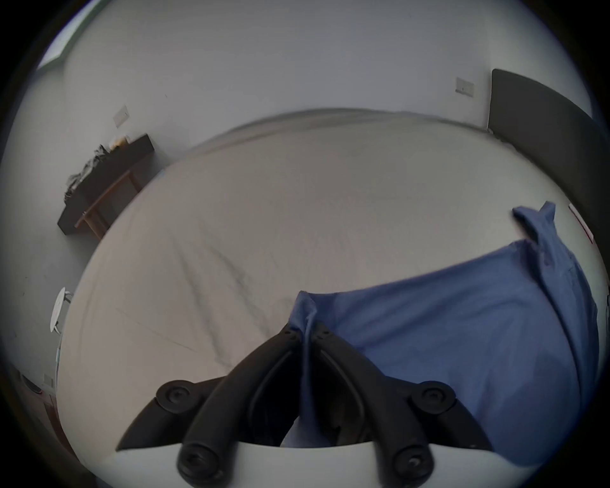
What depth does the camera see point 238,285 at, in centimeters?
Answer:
17.7 centimeters
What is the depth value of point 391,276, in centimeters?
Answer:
15.6 centimeters
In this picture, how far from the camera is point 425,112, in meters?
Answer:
0.706 meters
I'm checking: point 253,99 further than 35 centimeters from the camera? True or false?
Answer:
True
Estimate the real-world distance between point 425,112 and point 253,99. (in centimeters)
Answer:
95.9 centimeters
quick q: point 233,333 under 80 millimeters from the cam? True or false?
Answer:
False
